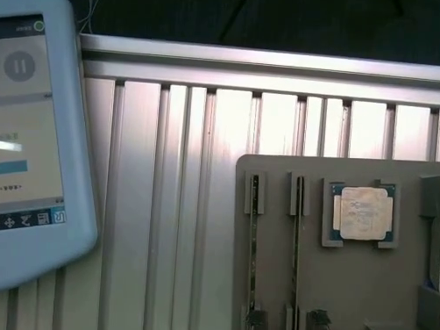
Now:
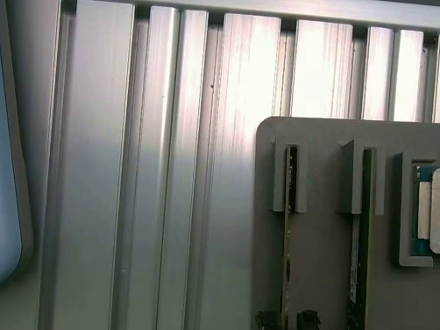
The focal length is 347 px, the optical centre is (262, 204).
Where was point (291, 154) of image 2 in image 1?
[254, 179]
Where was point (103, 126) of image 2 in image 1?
[141, 159]
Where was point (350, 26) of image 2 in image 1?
[295, 96]
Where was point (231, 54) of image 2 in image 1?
[221, 114]
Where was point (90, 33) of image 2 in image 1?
[133, 100]
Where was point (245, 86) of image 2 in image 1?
[230, 134]
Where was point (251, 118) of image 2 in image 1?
[233, 153]
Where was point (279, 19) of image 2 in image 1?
[251, 92]
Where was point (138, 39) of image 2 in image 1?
[162, 103]
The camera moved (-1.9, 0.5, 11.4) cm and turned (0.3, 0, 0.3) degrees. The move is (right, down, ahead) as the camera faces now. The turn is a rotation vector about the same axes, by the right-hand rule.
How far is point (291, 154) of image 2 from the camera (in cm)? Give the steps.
Match in image 1: (254, 179)
Lens distortion: small
Corrected for the turn = (254, 179) rotated by (-0.3, 0, -0.3) degrees = (254, 181)
Disparity in x = 254 - 291 = -37 px
Pixels from centre = 254 - 262 = -8 px
Depth = (focal length * move right - pixels from centre * move ahead) / disparity = (347 * (-1.9) - (-8) * 11.4) / (-37) = (-659.3 - (-91.2)) / (-37) = -568.1 / (-37) = 15.4 cm
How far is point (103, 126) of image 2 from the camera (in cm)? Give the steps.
Match in image 1: (141, 159)
Lens distortion: small
Corrected for the turn = (141, 159) rotated by (-0.3, 0, -0.3) degrees = (141, 161)
Disparity in x = 141 - 103 = 38 px
Pixels from centre = 141 - 262 = -121 px
Depth = (focal length * move right - pixels from centre * move ahead) / disparity = (347 * (-1.9) - (-121) * 11.4) / 38 = (-659.3 - (-1379.4)) / 38 = 720.1 / 38 = 18.9 cm
